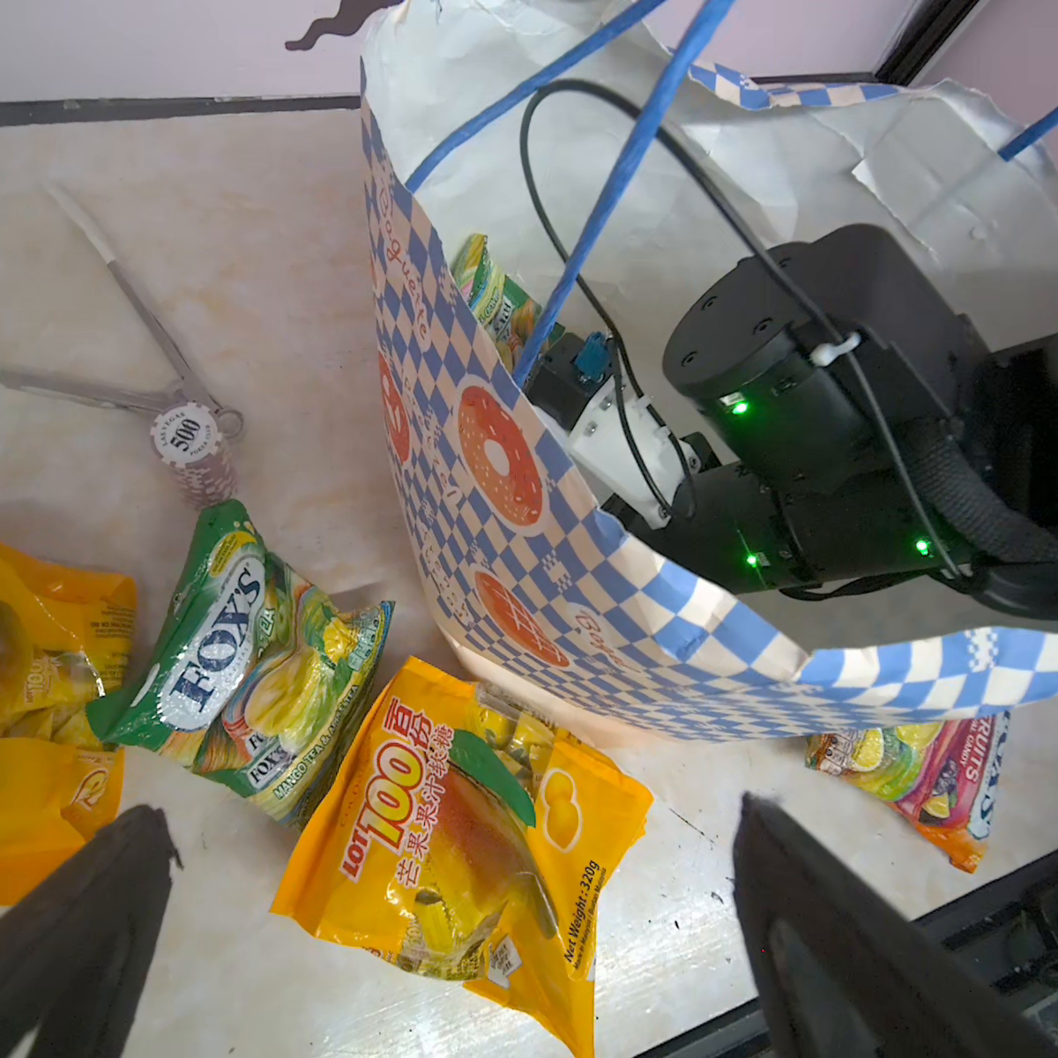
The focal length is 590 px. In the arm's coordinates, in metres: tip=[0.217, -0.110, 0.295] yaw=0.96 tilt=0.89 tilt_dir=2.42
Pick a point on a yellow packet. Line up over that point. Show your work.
Yellow packet: at (459, 842)
Going straight down, the gripper lands at: (383, 802)
Error right in the image ≈ 0.037 m
Error up in the image ≈ -0.017 m
Image right, in the arm's axes = (cos(yaw), sin(yaw)) = (cos(0.96), sin(0.96)) = (0.574, 0.819)
Image up, in the arm's axes = (-sin(yaw), cos(yaw)) = (-0.819, 0.574)
Move = error right × image right + error up × image up = 0.037 × (0.574, 0.819) + (-0.017) × (-0.819, 0.574) = (0.035, 0.021) m
Goal = tip + move = (0.217, -0.110) + (0.035, 0.021) = (0.252, -0.089) m
Distance to move = √(0.035² + 0.021²) = 0.041 m
Lined up already (within 0.02 m)? 0.041 ≥ 0.02, so no
